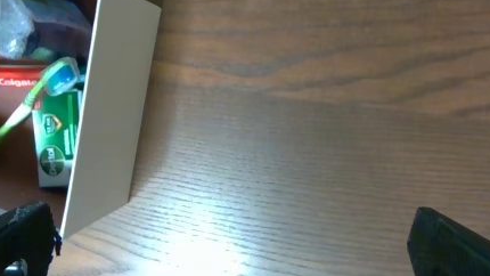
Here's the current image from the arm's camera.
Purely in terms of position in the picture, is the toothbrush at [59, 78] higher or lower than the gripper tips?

higher

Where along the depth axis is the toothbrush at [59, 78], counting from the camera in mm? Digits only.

311

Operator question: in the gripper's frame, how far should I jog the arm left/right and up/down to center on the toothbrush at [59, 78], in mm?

142 left, 41 down

